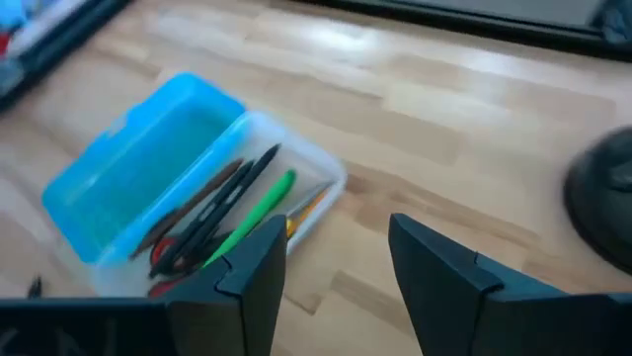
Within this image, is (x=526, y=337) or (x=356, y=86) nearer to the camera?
(x=526, y=337)

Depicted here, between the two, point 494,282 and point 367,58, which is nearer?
point 494,282

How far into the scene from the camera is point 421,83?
0.36 m

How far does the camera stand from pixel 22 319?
0.03 m

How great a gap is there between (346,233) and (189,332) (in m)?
0.26

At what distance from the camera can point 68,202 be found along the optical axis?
358mm

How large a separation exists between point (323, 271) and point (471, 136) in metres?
0.19

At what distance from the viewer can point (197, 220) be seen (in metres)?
0.30

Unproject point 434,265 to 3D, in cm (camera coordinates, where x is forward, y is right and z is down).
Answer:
(7.7, 2.8, 2.1)

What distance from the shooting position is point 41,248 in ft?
1.14

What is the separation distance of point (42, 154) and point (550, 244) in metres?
0.58

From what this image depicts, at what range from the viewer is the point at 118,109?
1.445 ft

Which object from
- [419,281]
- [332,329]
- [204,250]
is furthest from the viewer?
[204,250]

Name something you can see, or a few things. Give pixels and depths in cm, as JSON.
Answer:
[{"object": "green pen", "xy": [259, 210], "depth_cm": 29.9}]

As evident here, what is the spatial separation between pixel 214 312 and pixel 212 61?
46.4cm

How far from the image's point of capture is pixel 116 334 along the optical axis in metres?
0.03

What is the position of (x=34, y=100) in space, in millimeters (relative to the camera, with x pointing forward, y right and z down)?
(488, -432, -119)

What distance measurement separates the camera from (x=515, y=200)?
0.28 m
